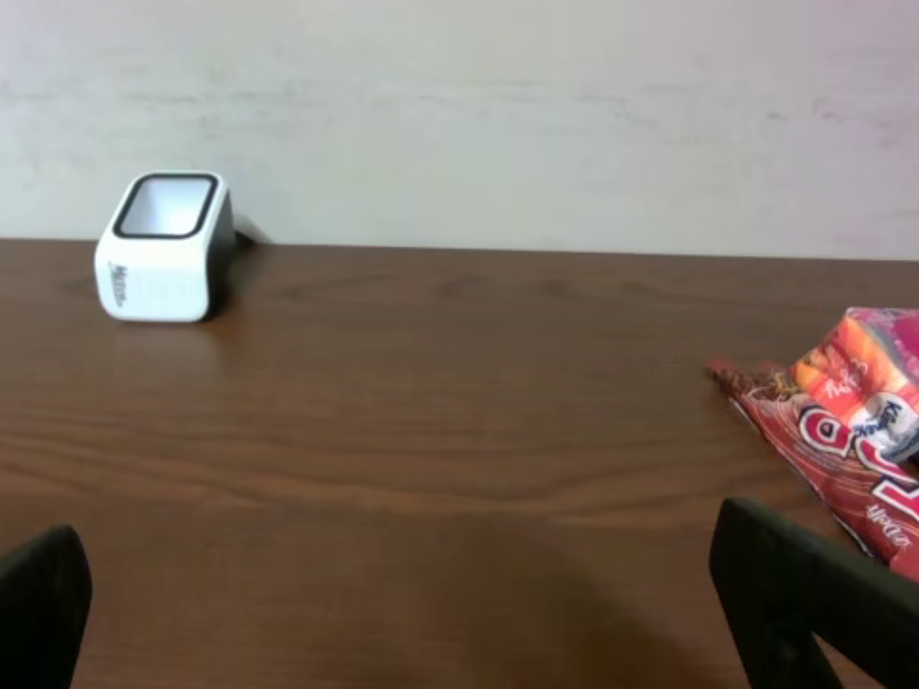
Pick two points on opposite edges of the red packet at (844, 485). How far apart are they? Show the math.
Real span: about 3.7 cm
Edges: (827, 506), (875, 449)
Span in the image = sqrt((875 - 827)^2 + (506 - 449)^2) = 75 px
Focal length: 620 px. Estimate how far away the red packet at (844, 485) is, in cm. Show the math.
Distance from the camera = focal length * real span / span in the image = 620 * 3.7 / 75 = 30.6 cm
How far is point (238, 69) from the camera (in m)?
0.531
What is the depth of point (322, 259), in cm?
59.4
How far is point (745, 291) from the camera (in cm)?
53.2
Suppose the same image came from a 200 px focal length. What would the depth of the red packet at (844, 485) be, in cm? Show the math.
Distance from the camera = focal length * real span / span in the image = 200 * 3.7 / 75 = 9.9 cm
